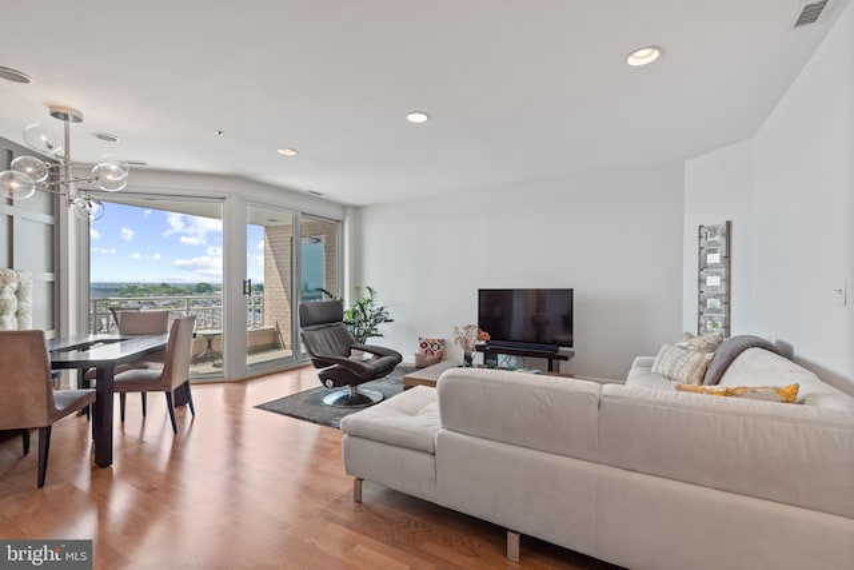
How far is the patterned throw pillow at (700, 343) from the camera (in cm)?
309.4
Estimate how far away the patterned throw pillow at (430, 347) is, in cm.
545.7
